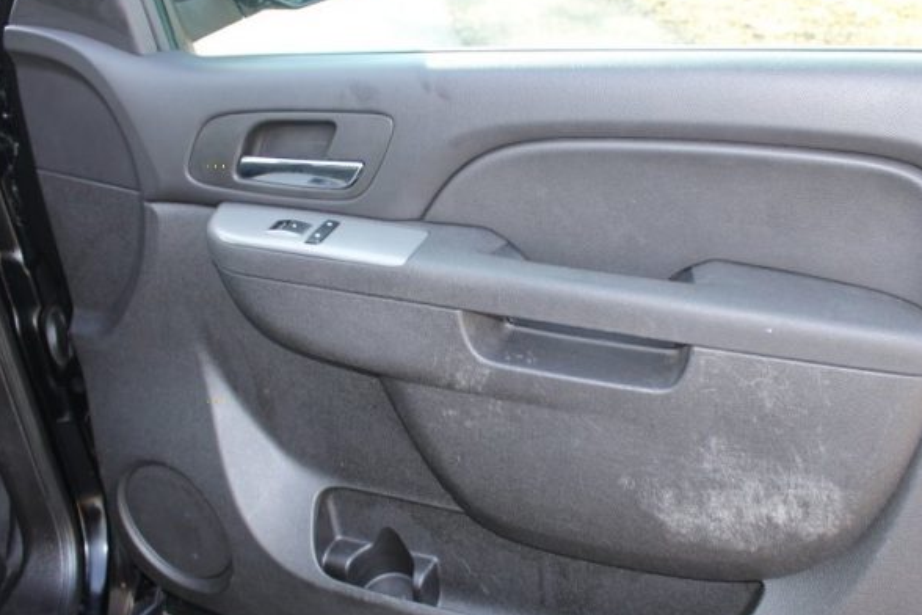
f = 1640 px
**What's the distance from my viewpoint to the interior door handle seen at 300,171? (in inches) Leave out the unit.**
57.2

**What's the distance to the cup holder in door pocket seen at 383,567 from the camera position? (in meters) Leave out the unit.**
1.517

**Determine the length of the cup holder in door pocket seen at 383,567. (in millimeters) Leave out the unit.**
107

